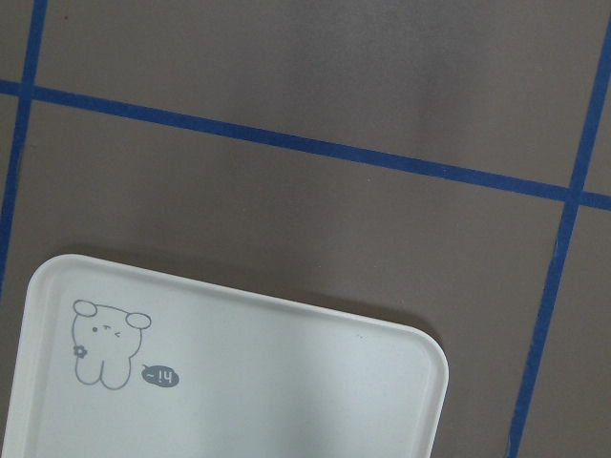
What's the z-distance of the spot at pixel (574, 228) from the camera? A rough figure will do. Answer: 316 millimeters
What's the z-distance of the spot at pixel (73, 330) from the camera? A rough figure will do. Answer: 332 millimeters
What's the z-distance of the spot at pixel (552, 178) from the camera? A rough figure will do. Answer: 314 millimeters
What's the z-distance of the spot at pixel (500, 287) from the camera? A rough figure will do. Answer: 321 millimeters
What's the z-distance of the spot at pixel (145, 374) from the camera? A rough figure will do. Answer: 333 millimeters
